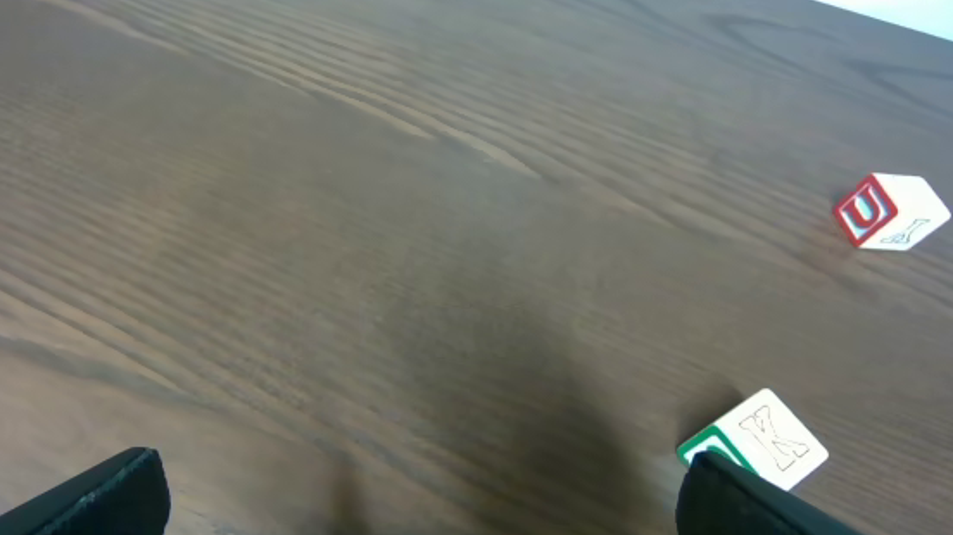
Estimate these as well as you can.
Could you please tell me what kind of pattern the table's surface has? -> The table has a streaky wood-grain pattern.
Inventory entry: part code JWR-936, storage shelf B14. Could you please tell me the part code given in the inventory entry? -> JWR-936
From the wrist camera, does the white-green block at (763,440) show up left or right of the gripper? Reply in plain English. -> Relative to the gripper, the white-green block at (763,440) is on the right.
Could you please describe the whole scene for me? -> The view looks down on a brown wooden surface with two lettered blocks on its right side, one with a red-framed face and one with a green-edged face. Two dark gripper fingertips show at the bottom of the picture, and most of the surface is bare.
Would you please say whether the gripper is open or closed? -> The gripper is open, with its two dark fingers spread apart.
